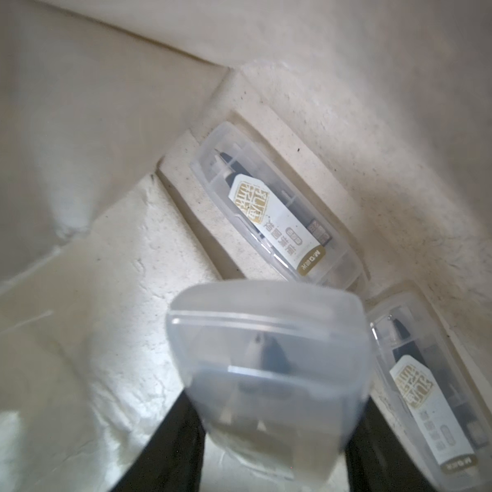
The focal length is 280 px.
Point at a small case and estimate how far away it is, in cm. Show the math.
Pixel: (290, 233)
Opposite edges: (252, 244), (303, 196)
Apparent span = √((303 − 252)² + (244 − 196)²) = 70 px
True span ≈ 4.2 cm
Distance from the camera = focal length × true span / apparent span = 280 × 4.2 / 70 = 16.8 cm
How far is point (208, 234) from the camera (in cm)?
18.4
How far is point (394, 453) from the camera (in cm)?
6.9
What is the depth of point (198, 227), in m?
0.184
